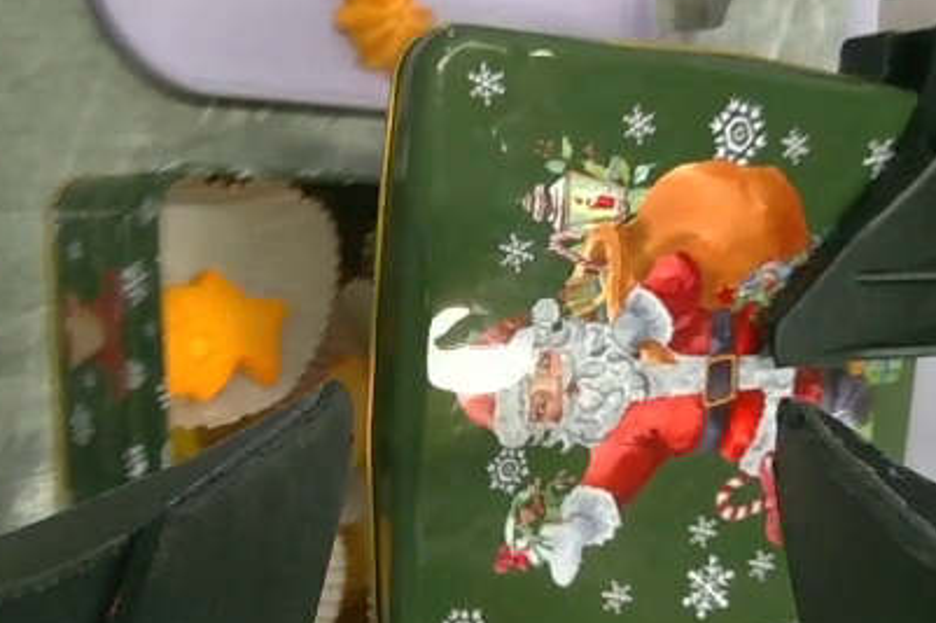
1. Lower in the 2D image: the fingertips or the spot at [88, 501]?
The spot at [88, 501] is lower in the 2D image.
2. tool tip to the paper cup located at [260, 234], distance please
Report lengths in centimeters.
My estimate: 17.9 cm.
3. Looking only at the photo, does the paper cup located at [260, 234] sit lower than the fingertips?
No.
